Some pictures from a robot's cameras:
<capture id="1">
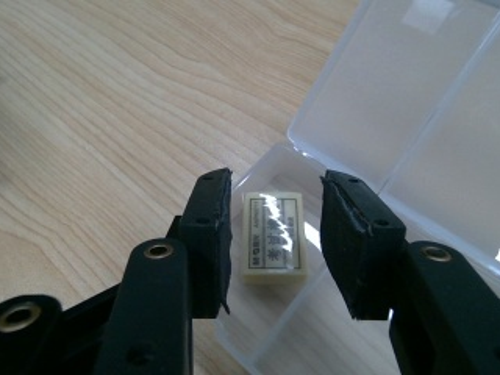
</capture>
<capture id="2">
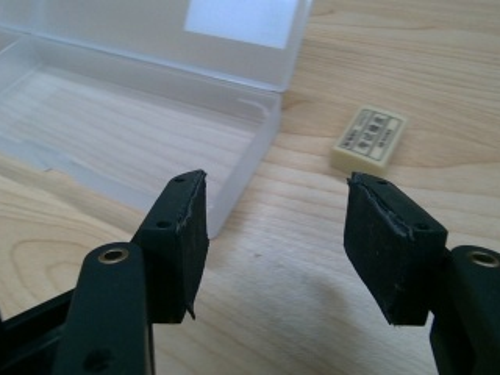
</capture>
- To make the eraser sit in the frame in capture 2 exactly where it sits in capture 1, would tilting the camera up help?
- yes
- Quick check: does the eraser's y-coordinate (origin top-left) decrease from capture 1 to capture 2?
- yes
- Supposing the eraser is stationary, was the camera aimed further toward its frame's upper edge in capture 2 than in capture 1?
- no
